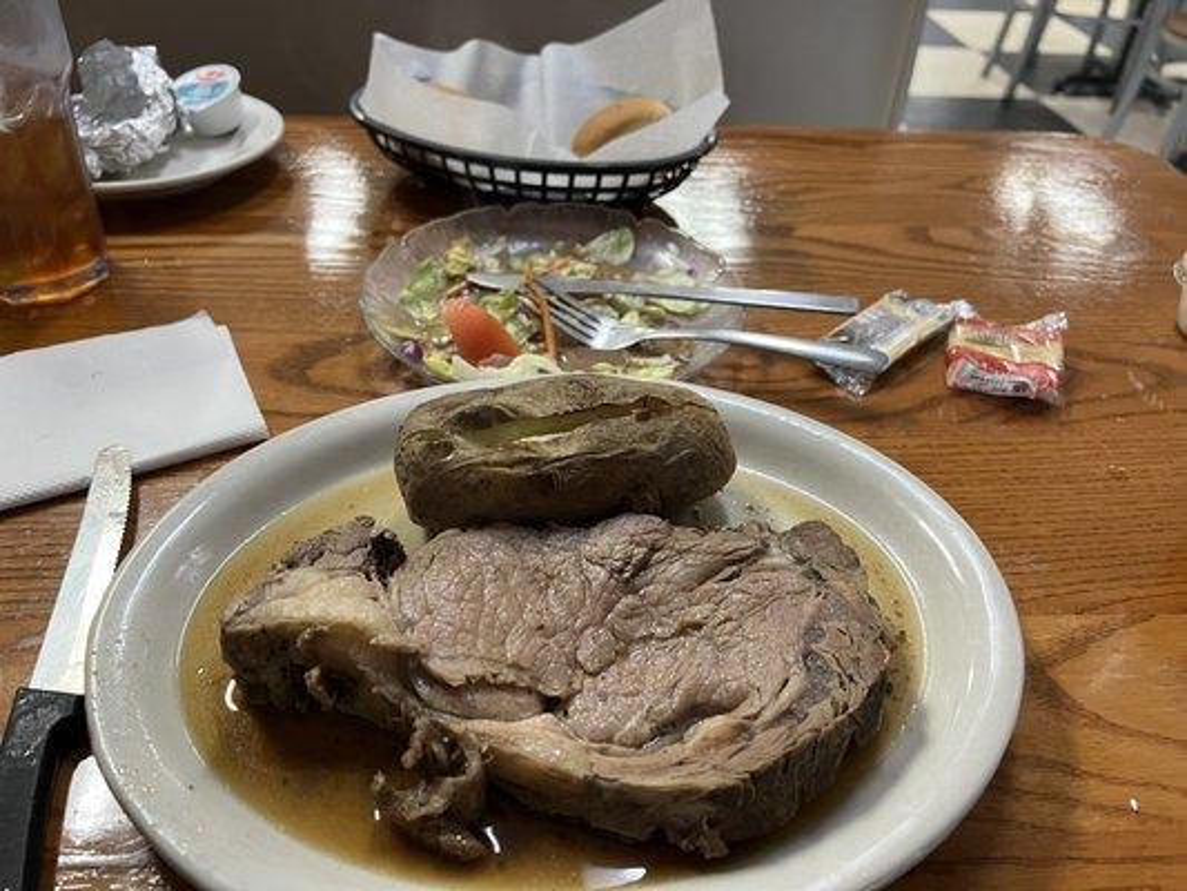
In the depth comparison of the small white plate at pixel (201, 157) and the grilled steak, the closer one is the grilled steak.
The depth of the baked potato is 586 millimetres.
Of the silver fork and point (197, 602), nearest the camera position is point (197, 602).
The camera is separated from the table knife at pixel (675, 290) by 754 millimetres.
The straight-line distance between the baked potato at pixel (562, 451) and the small white plate at pixel (201, 157) is 373 millimetres.
The image puts point (1123, 181) at a depth of 914 millimetres.
